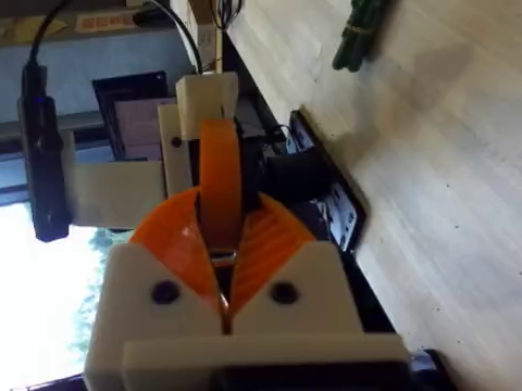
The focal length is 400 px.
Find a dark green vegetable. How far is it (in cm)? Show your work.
Position in the image: (359, 32)
Edges: (343, 29), (375, 39)
Apparent size = sqrt((375 - 343)^2 + (39 - 29)^2) = 34 px
True size: about 3.0 cm
Depth = focal length * true size / apparent size = 400 * 3.0 / 34 = 35.3 cm
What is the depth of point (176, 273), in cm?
14.6
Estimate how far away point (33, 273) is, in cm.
297.1
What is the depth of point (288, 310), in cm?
12.2
